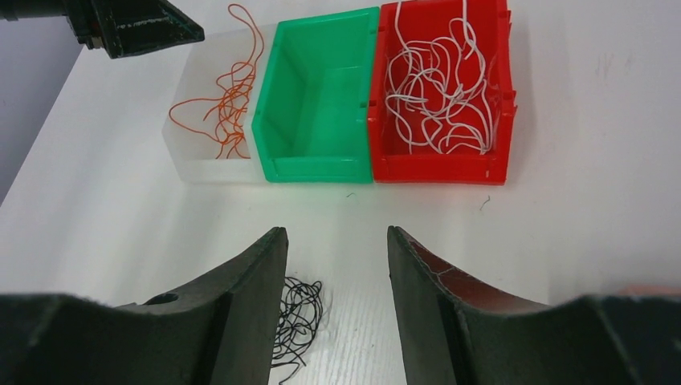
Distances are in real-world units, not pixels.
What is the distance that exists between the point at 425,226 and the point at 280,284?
0.237m

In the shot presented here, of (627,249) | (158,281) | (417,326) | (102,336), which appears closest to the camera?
(102,336)

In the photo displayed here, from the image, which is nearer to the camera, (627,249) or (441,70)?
(627,249)

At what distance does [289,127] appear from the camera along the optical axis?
0.410 m

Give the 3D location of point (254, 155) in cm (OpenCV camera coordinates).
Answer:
(-9.0, -4.1, 37.2)

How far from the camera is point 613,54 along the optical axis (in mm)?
346

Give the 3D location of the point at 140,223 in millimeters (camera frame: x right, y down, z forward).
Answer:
(-263, 39, 460)

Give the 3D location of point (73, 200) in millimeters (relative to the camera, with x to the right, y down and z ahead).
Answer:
(-400, 11, 519)

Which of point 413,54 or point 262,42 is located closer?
point 413,54

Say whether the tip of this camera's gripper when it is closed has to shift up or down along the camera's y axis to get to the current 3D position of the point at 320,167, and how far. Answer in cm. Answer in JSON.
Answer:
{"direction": "up", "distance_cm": 4.4}

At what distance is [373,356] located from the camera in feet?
1.027

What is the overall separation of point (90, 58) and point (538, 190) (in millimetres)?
780

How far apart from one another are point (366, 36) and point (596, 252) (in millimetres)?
308

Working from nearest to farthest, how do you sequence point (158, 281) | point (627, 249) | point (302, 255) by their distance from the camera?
point (627, 249), point (302, 255), point (158, 281)

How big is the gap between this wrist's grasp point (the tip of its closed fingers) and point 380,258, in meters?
0.205

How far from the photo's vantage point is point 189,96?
1.376 ft

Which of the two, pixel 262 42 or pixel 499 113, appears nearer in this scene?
pixel 499 113

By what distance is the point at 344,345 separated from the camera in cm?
32.4

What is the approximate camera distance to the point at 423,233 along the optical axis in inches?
13.39

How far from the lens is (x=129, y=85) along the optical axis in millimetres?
582

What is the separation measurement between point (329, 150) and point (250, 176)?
0.314 ft

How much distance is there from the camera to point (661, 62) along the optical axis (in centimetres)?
32.9

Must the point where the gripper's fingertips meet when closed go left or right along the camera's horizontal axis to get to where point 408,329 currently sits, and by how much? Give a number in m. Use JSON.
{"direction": "right", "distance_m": 0.023}

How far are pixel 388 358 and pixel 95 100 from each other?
0.629 meters

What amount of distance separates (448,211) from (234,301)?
295mm

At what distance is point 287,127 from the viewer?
40.5 cm

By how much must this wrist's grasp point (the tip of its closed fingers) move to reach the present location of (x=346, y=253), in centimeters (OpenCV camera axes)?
(1.0, 4.4, 20.7)
